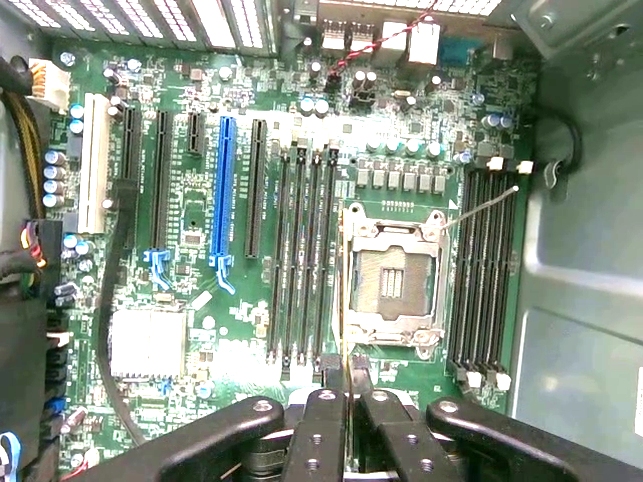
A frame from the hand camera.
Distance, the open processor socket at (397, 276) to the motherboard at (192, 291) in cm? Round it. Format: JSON {"result_cm": 14}
